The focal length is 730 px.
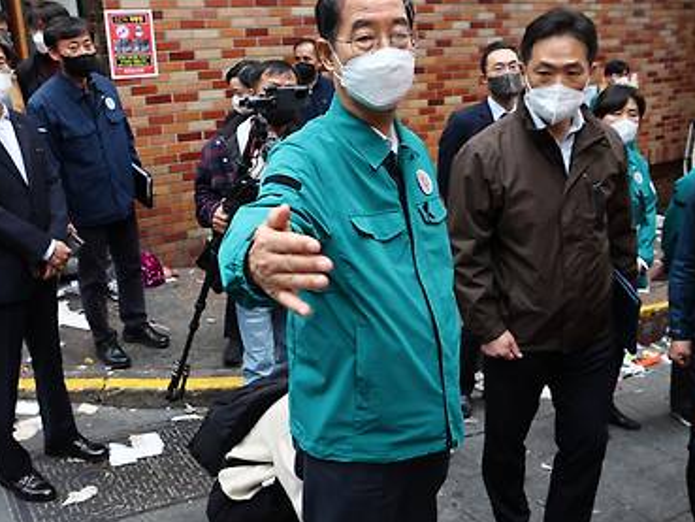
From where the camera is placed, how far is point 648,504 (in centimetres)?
337

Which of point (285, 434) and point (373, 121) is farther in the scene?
point (285, 434)

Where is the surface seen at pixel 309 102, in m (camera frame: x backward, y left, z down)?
(-4.93, 0.25, -1.06)

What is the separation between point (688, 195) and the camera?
127 inches

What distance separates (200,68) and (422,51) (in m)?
2.17

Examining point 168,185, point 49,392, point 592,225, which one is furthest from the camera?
point 168,185

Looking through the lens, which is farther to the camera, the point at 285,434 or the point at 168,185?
the point at 168,185

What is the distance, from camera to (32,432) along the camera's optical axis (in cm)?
430

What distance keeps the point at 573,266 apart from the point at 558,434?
0.65m

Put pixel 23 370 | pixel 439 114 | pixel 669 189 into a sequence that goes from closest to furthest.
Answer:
1. pixel 23 370
2. pixel 439 114
3. pixel 669 189

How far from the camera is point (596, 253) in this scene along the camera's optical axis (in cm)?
266

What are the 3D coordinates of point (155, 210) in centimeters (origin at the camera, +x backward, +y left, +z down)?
(-608, 152, -41)

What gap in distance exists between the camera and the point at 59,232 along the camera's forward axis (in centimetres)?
379

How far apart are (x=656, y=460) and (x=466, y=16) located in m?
4.83

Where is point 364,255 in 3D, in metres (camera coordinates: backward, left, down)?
(-1.80, -0.04, -0.01)

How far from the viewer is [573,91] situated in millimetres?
2590

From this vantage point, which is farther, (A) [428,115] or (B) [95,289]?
(A) [428,115]

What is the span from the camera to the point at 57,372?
3.81m

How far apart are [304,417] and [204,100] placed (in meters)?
4.55

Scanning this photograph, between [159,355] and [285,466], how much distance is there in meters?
2.52

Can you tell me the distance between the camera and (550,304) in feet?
8.56

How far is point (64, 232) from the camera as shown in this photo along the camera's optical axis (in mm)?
3826

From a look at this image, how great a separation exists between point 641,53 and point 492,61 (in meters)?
4.91
